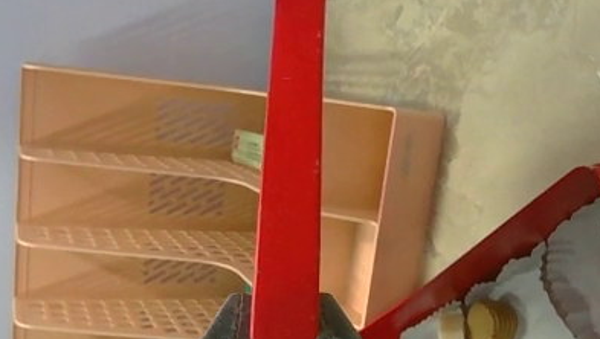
Does the lid at x=290, y=135 fall at a range of less than 60 millimeters from the camera?
no
Tell me which of the point at x=538, y=205 and the point at x=296, y=67 sits nearer to the lens.
The point at x=296, y=67 is nearer.
What distance separates the point at x=469, y=205 from the camera?
449 millimeters.
